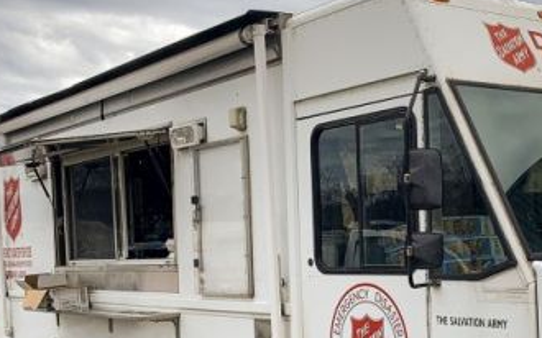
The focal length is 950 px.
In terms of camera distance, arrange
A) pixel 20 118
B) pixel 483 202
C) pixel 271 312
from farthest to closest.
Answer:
pixel 20 118 > pixel 271 312 > pixel 483 202

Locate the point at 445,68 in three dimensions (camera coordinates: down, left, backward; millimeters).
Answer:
(-451, -780, -4231)

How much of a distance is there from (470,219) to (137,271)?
3.29 metres

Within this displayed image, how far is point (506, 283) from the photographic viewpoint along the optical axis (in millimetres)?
3819

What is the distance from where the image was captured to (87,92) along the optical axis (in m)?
7.33

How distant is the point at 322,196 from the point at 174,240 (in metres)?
1.71

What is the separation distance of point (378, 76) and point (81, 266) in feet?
12.4

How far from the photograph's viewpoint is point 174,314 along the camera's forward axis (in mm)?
6205

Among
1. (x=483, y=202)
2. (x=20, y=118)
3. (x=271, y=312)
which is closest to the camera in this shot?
(x=483, y=202)

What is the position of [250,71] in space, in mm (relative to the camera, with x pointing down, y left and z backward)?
(-550, 109, -5506)

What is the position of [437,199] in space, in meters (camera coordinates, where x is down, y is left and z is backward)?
(0.12, -0.68, -3.84)

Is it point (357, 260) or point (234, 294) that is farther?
point (234, 294)

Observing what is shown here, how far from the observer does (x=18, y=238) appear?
8525 millimetres

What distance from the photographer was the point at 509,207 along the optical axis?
3.91 metres

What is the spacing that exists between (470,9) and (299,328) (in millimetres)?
1844

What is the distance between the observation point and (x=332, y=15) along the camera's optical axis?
4851 millimetres

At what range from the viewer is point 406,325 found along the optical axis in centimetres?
433

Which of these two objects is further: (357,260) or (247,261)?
(247,261)

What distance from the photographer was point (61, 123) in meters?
7.85

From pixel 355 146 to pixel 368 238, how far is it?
464 mm

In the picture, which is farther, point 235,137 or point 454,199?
point 235,137

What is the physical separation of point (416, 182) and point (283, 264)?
4.81ft

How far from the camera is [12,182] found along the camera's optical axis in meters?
8.68
